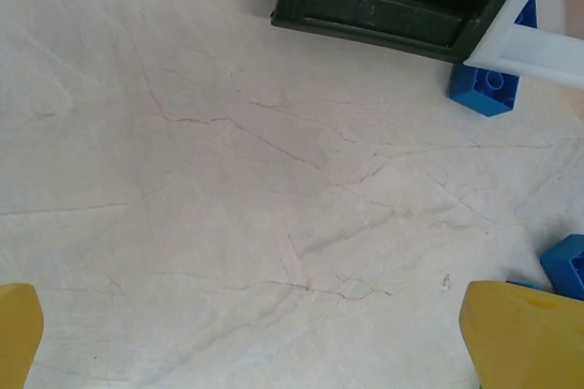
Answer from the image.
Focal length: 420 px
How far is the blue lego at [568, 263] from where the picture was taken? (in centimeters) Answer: Its depth is about 25.1 centimeters.
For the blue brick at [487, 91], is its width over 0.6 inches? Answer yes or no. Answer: Yes
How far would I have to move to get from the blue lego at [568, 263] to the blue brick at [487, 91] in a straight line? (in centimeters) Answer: About 11.4 centimeters apart.
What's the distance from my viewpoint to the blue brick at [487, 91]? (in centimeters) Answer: The camera is 25.9 centimeters from the blue brick at [487, 91].
